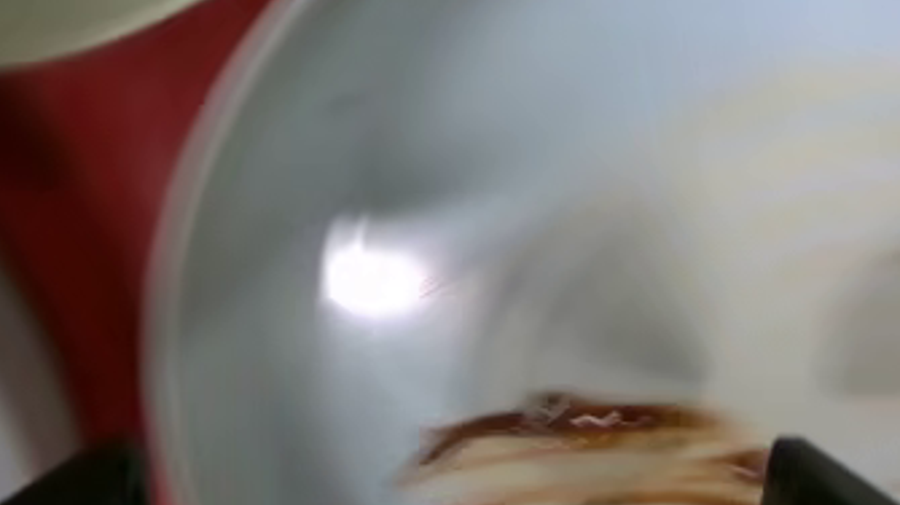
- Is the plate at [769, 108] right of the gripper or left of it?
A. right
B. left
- A
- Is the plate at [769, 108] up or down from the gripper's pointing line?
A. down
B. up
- B
